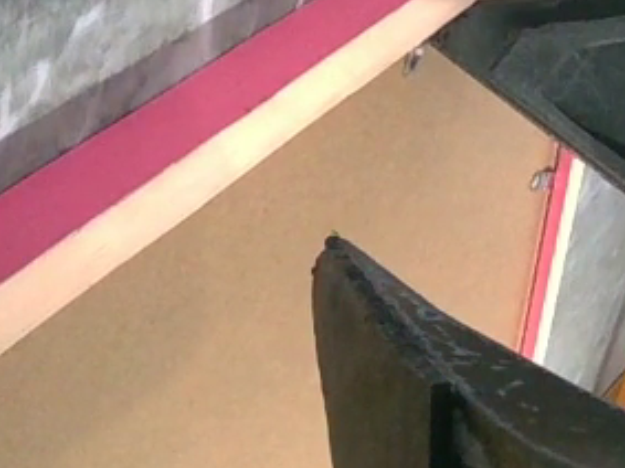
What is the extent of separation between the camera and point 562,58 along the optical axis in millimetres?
232

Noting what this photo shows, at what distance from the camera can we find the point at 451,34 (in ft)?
0.83

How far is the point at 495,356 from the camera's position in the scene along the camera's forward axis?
0.330 ft

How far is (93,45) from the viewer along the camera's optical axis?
174 millimetres

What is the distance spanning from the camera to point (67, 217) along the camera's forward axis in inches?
6.55

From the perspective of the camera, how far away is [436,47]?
261mm

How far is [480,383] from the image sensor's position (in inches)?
3.65

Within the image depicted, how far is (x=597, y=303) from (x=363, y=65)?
1.394 ft

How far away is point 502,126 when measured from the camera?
0.34m

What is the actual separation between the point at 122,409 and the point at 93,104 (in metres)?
0.07

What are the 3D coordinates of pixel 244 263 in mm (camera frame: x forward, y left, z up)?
(233, 17, -7)

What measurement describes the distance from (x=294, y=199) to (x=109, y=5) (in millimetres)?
84

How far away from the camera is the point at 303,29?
217 mm

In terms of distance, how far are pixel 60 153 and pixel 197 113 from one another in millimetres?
30

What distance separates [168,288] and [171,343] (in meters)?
0.02

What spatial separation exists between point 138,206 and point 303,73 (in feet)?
0.17

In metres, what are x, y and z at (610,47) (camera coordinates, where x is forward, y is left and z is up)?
(0.230, -0.068, 0.044)

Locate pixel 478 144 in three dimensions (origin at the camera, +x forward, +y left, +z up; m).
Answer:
(0.325, -0.053, 0.030)
